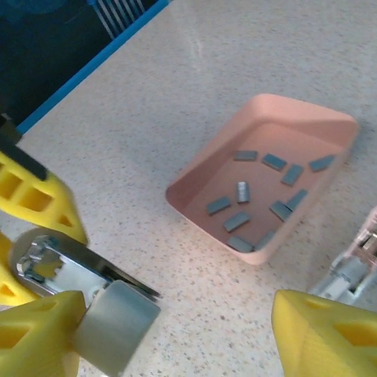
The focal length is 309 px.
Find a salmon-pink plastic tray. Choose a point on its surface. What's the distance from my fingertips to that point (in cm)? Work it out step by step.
Where the fingertips would meet: pixel (179, 306), depth ≈ 9.3 cm
Salmon-pink plastic tray: pixel (308, 110), depth ≈ 33.5 cm
Forward = object depth - fingertip depth = 33.5 - 9.3 = 24.2 cm
Right of the fingertips ≈ 14.5 cm
Down from the fingertips ≈ -12.4 cm
Total distance = √(forward² + right² + down²) = √(24.2² + 14.5² + (-12.4)²) = 30.8 cm
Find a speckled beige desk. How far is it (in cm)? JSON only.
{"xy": [157, 78], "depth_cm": 56.0}
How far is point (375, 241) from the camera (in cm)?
22.9
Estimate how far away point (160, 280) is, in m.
0.329
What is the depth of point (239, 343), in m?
0.265
